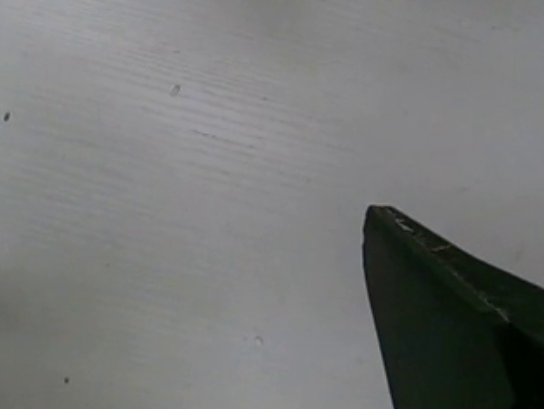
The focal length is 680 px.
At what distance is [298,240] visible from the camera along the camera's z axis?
0.33 m

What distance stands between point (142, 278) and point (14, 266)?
0.187ft

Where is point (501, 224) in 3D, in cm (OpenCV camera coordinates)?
(11.5, 0.9, 36.2)

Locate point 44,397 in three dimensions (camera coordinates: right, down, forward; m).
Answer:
(-0.103, 0.087, 0.304)

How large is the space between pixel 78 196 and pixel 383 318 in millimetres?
189

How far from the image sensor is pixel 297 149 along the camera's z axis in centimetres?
32.1

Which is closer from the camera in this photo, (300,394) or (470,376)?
(470,376)

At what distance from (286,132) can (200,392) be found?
12.9 cm

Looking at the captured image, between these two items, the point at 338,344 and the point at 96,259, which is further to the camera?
the point at 338,344

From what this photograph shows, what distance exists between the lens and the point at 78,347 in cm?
30.5

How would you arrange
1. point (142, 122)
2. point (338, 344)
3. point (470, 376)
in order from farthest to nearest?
point (338, 344) > point (142, 122) > point (470, 376)

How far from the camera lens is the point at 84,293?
0.989 ft

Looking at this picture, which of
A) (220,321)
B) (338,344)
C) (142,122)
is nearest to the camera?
(142,122)

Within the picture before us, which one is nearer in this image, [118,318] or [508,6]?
[118,318]

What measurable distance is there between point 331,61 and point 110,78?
0.10 meters

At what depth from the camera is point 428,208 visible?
0.35m

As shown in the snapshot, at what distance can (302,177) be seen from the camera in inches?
12.77

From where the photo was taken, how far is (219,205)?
314 millimetres

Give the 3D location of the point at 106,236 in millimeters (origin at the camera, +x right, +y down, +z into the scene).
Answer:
(-74, 14, 300)

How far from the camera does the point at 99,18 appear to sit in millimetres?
283

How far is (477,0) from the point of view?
33.7cm

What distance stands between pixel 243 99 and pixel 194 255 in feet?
0.25

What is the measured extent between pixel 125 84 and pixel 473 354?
0.23 metres
